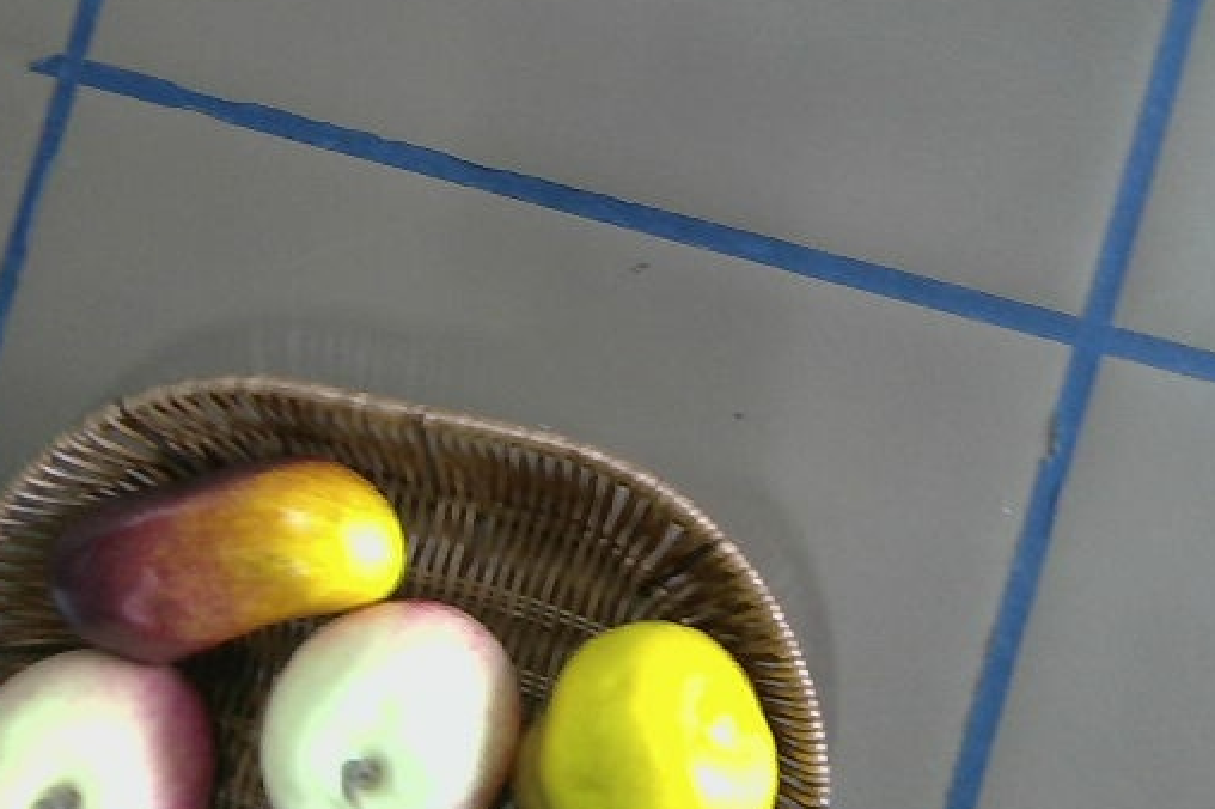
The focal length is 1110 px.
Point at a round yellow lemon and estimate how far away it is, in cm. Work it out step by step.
Pixel: (651, 750)
Endpoints: (529, 732), (768, 732)
Apparent span = 768 - 529 = 239 px
True span ≈ 7.5 cm
Distance from the camera = focal length × true span / apparent span = 1110 × 7.5 / 239 = 34.8 cm
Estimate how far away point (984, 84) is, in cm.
39.3
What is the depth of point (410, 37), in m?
0.42
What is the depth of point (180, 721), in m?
0.36
